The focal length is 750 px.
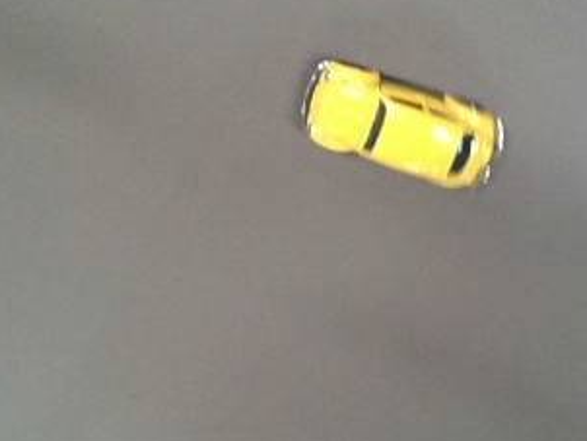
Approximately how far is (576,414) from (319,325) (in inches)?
7.18

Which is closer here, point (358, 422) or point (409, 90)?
point (409, 90)

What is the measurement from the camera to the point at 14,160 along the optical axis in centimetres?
46.8

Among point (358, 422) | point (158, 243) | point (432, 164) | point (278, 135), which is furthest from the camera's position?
point (358, 422)

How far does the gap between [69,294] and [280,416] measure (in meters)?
0.164

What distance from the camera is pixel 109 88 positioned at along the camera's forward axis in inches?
17.57

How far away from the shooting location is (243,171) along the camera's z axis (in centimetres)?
45.6

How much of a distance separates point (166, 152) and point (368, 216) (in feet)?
0.419

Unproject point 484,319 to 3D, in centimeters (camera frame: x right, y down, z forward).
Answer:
(12.2, 6.3, 47.4)

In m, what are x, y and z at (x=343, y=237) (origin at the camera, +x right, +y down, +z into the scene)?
(0.031, 0.011, 0.465)

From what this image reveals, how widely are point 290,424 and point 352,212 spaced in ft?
0.529

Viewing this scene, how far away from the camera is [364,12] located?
1.366ft

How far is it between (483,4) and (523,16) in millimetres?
23

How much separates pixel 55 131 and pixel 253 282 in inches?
5.97

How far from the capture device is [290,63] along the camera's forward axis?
43.1cm

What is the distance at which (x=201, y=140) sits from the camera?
0.452 meters

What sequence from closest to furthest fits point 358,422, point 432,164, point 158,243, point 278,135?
point 432,164
point 278,135
point 158,243
point 358,422

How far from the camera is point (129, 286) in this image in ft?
1.612

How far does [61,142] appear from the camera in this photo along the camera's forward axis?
461 mm

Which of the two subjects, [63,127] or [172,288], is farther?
[172,288]

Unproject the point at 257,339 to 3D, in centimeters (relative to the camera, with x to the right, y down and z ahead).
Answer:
(-2.3, 7.8, 49.5)

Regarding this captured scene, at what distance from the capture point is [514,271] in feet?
1.509

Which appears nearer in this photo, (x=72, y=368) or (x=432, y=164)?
(x=432, y=164)
